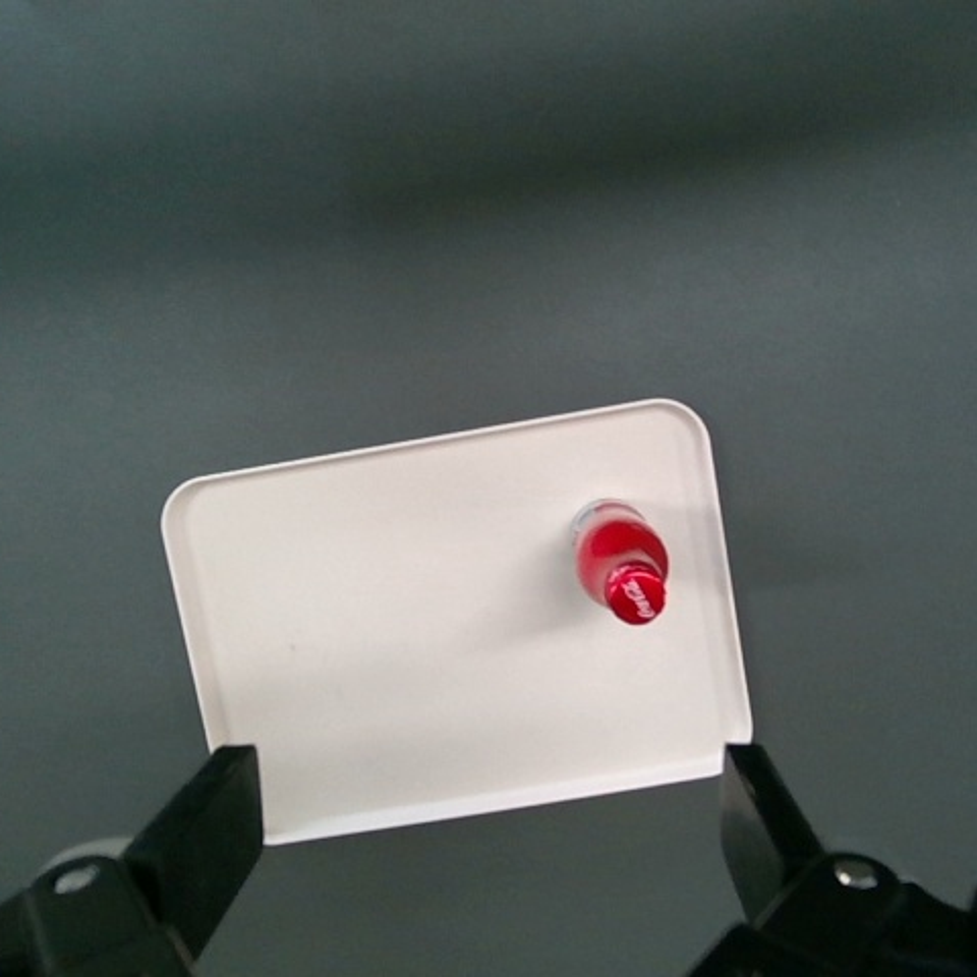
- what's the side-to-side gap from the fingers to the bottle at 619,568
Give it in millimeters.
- right by 50 mm
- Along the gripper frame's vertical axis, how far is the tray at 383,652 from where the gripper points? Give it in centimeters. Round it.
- down by 11 cm
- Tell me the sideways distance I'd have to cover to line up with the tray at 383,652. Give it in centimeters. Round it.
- left by 10 cm
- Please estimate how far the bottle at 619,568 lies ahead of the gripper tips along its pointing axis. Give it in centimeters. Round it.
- roughly 22 cm
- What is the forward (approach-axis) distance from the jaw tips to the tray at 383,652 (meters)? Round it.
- roughly 0.39 m
